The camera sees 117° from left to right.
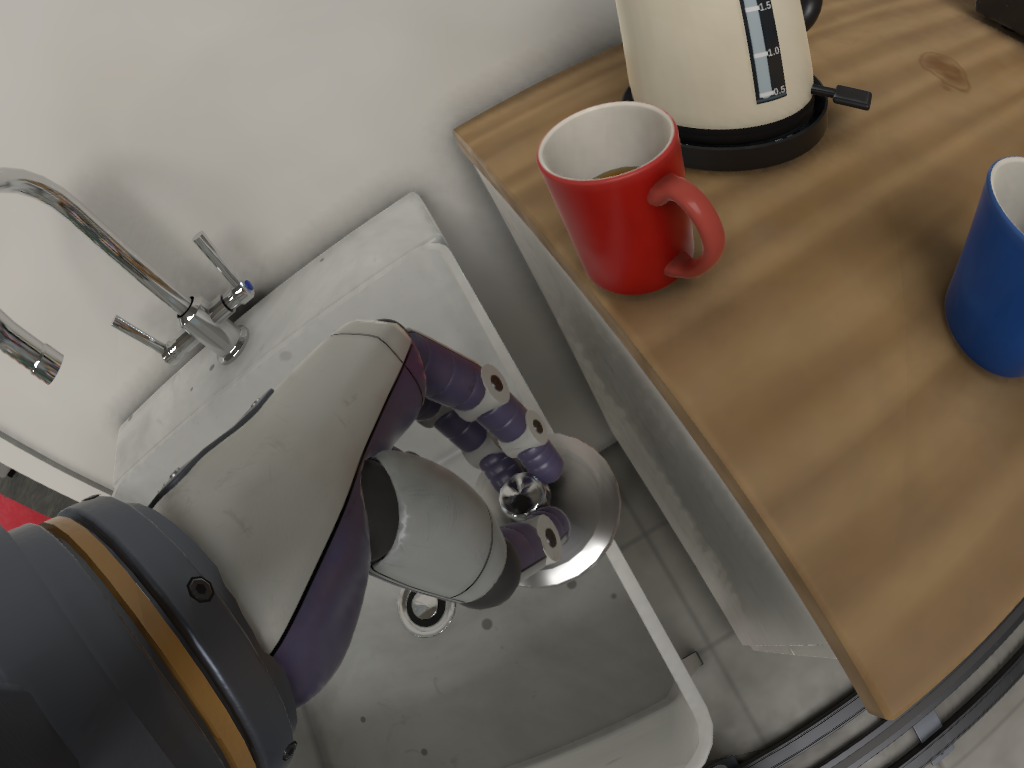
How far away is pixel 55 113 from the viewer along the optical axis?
296 millimetres

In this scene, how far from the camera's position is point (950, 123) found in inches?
10.67

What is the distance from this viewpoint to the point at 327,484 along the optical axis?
83 millimetres

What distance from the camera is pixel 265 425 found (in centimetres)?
8.8

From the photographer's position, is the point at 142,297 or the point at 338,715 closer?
the point at 142,297

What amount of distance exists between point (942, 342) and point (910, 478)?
0.09m

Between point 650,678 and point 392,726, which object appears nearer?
point 650,678

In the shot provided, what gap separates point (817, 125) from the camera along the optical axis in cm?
29.6

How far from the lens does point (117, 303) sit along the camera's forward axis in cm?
47.5

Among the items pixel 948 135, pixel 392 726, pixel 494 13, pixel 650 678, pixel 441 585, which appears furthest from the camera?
pixel 392 726

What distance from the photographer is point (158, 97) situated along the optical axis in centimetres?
34.8

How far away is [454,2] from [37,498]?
4400mm

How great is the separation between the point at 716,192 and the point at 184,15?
1.619 feet

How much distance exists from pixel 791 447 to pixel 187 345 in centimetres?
58.2

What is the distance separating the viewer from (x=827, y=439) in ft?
0.72

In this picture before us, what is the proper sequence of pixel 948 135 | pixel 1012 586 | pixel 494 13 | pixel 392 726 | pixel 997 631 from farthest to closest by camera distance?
pixel 997 631
pixel 392 726
pixel 494 13
pixel 948 135
pixel 1012 586

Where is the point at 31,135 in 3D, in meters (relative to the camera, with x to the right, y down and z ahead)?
(-0.484, -0.250, 0.294)

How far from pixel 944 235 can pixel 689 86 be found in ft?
0.67

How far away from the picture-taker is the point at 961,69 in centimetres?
29.2

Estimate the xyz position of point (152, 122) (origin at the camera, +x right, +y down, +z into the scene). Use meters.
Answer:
(-0.358, -0.260, 0.363)

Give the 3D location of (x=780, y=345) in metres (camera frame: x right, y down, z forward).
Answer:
(0.150, -0.021, 0.252)

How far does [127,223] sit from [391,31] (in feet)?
1.15

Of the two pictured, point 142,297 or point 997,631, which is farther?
point 997,631
